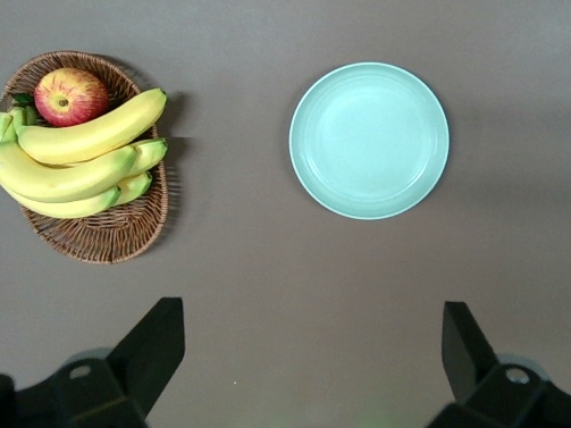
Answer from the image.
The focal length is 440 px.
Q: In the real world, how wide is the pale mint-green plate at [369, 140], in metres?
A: 0.20 m
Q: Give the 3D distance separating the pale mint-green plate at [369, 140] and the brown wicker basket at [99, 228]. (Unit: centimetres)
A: 39 cm
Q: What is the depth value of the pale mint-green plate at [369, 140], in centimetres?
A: 57 cm
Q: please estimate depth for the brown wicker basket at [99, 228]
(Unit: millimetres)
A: 600 mm
